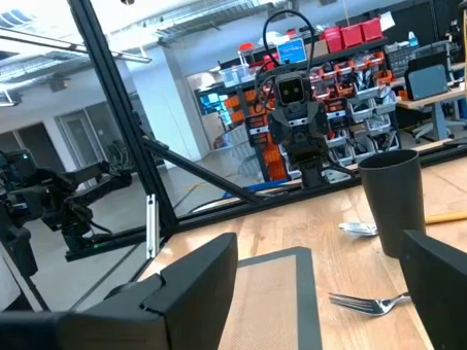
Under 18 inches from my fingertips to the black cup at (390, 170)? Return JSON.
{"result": true}
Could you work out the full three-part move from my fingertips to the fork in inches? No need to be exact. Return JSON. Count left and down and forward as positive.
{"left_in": -3, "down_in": 8, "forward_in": 8}
